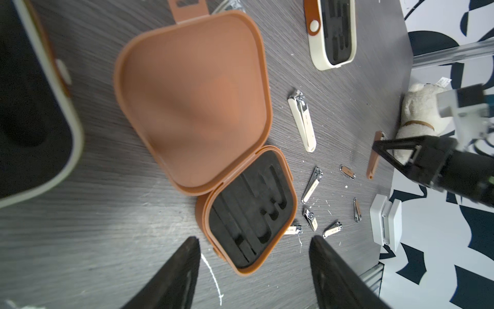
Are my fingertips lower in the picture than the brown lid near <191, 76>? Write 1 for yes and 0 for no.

1

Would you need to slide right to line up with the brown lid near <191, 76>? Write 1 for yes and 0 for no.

0

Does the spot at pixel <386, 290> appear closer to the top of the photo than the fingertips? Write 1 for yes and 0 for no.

0

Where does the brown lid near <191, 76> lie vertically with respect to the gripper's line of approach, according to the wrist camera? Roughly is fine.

Up: 3 inches

